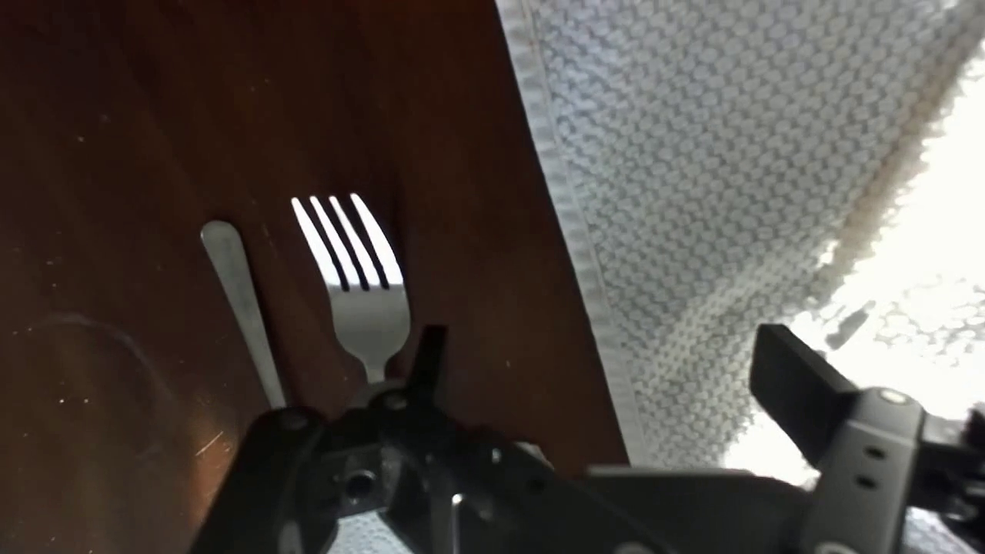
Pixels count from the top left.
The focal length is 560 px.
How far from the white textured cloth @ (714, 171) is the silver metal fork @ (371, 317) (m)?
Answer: 0.121
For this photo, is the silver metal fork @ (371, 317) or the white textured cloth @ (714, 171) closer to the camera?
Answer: white textured cloth
